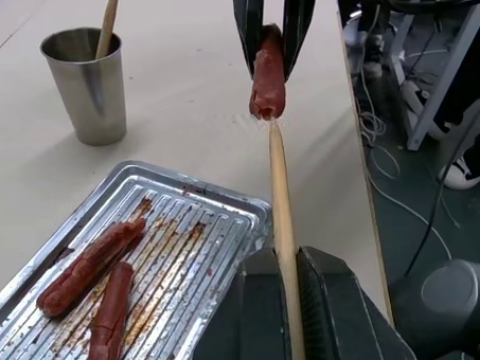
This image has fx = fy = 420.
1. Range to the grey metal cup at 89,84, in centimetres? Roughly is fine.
34
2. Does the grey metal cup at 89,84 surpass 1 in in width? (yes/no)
yes
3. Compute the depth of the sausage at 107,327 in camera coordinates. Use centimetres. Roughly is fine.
24
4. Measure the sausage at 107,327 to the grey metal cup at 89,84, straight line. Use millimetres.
209
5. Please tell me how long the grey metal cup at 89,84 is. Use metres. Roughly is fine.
0.10
